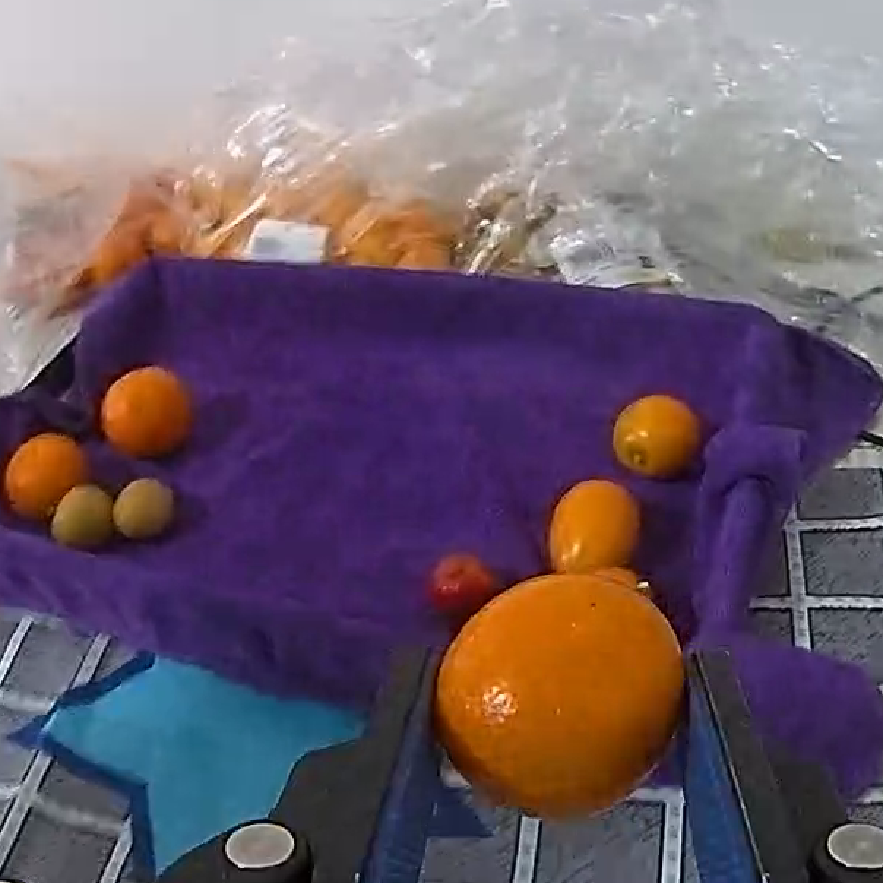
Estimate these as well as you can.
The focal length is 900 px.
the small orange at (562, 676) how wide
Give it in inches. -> That'd be about 1.2 in.
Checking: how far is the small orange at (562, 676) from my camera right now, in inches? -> It's 4.1 in away.
